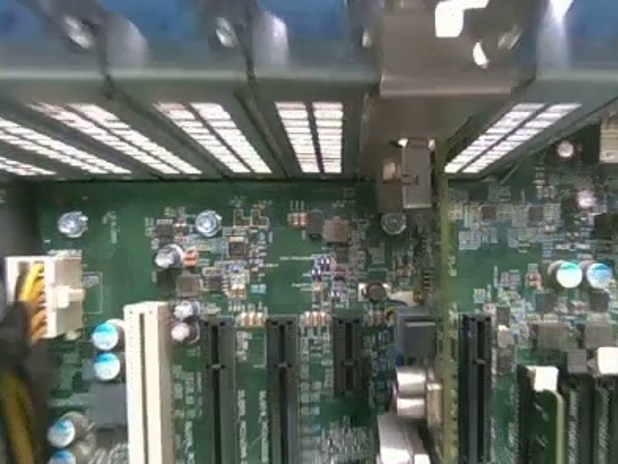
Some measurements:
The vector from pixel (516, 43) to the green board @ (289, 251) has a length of 118 millimetres.
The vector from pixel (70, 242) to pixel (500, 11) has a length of 155 millimetres.
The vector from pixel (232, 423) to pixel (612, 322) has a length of 127 millimetres.
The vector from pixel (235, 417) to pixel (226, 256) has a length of 51 millimetres.
